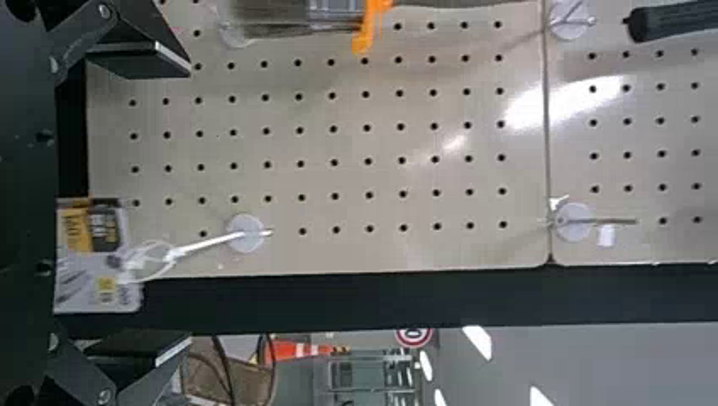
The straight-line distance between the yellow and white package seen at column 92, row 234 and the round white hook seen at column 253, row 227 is 115 millimetres.
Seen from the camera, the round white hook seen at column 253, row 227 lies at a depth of 315 millimetres.
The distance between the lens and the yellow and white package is 228 millimetres.
